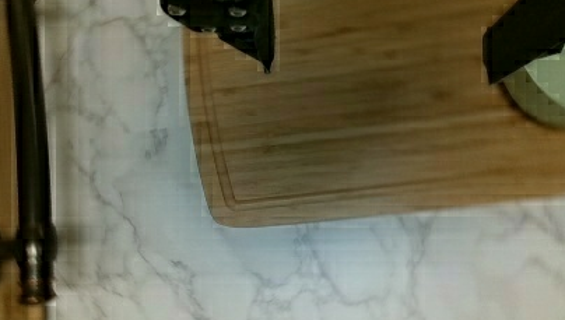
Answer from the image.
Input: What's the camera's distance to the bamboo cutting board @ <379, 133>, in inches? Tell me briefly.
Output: 14.9 inches, roughly.
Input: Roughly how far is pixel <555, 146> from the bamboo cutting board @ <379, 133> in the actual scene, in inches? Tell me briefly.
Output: Estimated: 5.9 inches.
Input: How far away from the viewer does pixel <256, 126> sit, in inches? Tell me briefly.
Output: I'd say 15.2 inches.
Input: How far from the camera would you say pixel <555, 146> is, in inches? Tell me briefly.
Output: I'd say 14.4 inches.
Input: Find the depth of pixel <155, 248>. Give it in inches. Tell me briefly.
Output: That's 15.4 inches.
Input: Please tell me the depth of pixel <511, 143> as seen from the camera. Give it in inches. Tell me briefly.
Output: Roughly 14.5 inches.
